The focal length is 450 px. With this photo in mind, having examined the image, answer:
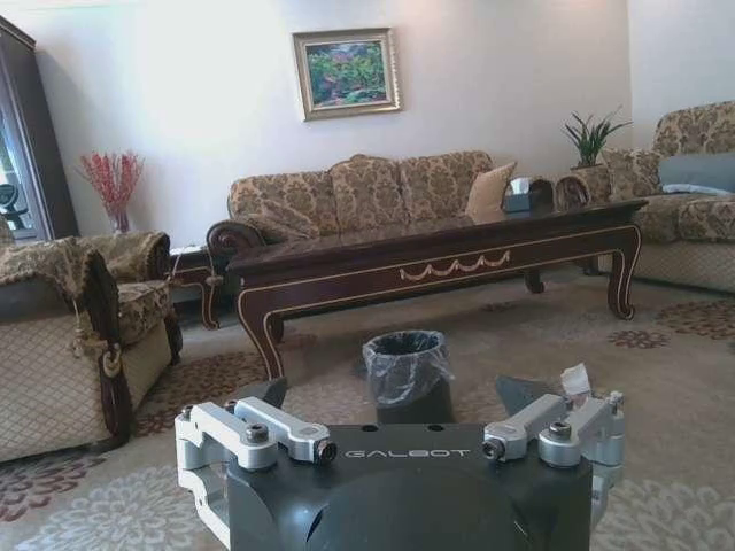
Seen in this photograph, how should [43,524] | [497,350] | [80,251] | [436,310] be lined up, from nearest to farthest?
1. [43,524]
2. [80,251]
3. [497,350]
4. [436,310]

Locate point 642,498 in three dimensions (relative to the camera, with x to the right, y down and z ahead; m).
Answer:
(0.541, 0.430, 0.890)

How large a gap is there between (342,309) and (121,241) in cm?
127.7

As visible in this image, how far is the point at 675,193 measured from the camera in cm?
245.6

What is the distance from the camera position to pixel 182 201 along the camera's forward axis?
11.336 ft

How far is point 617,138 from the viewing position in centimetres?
409.6

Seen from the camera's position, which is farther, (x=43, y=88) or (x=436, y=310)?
(x=43, y=88)

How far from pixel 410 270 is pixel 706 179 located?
1723 mm

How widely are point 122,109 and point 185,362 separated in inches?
84.89

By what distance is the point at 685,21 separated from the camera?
349.3 cm

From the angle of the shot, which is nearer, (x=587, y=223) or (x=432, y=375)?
(x=432, y=375)

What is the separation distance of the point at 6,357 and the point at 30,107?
243.2 cm

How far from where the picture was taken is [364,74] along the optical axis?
11.760ft

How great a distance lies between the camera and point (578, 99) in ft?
13.041

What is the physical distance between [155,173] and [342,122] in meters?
1.490

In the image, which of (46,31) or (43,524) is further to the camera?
(46,31)

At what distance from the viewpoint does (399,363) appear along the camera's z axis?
1144 millimetres

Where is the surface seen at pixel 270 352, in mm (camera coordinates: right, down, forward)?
(-364, 262, 1667)

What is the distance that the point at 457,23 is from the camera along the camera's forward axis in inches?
145.13

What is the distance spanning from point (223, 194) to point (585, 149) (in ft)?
9.825

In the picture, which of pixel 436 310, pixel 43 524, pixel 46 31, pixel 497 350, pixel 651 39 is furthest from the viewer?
pixel 651 39

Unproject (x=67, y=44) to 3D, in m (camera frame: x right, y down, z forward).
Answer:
(-2.129, -1.677, 3.159)

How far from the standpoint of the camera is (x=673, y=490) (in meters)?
0.899
